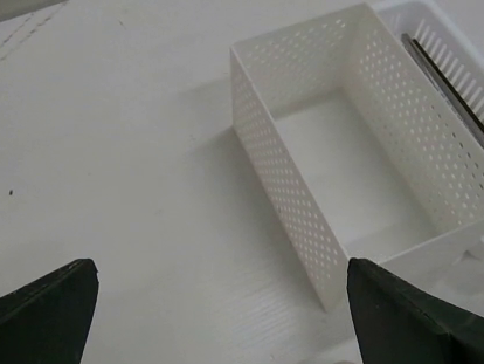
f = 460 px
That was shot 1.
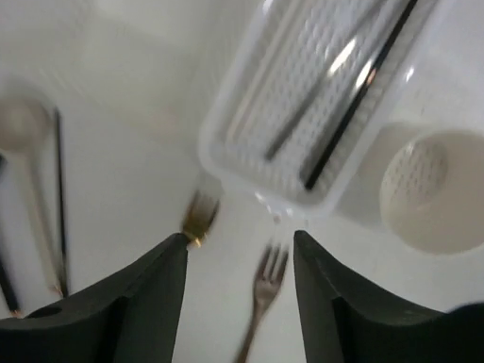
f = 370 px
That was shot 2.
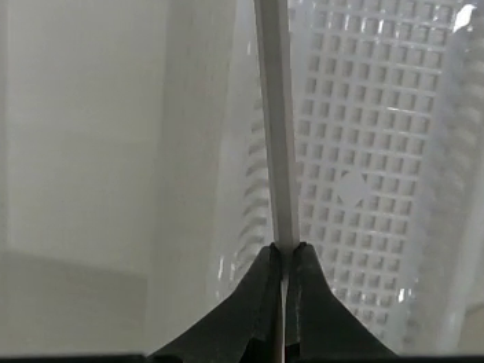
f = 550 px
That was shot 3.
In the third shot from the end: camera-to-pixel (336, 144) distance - 422 mm
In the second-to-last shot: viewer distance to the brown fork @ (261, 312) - 324 mm
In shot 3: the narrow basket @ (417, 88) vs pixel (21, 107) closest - the narrow basket @ (417, 88)
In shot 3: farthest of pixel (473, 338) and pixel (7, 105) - pixel (7, 105)
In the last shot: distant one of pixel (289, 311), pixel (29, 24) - pixel (29, 24)
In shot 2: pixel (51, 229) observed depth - 331 mm
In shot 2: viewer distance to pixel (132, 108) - 297 mm
